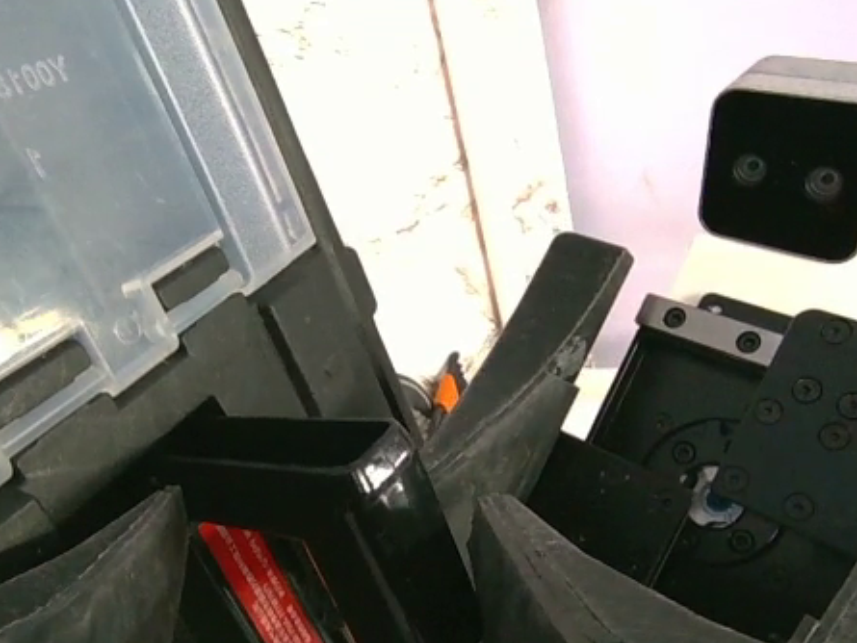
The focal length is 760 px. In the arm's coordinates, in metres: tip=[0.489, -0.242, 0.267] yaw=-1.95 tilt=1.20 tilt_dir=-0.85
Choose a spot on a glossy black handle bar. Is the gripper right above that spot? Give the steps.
Glossy black handle bar: at (413, 561)
Going straight down, the gripper lands at: (336, 510)
Gap right in the picture ≈ -0.003 m
Gap up in the picture ≈ -0.009 m
Picture right, in the arm's axes = (cos(yaw), sin(yaw)) = (cos(-1.95), sin(-1.95)) = (-0.370, -0.929)
Picture up, in the arm's axes = (-sin(yaw), cos(yaw)) = (0.929, -0.370)
Move = gap right × picture right + gap up × picture up = -0.003 × (-0.370, -0.929) + (-0.009) × (0.929, -0.370) = (-0.007, 0.006) m
Target = tip + move = (0.489, -0.242) + (-0.007, 0.006) = (0.482, -0.236) m
Length of the move = √((-0.007)² + 0.006²) = 0.009 m
Lined up (within 0.02 m)? 0.009 < 0.02, so yes
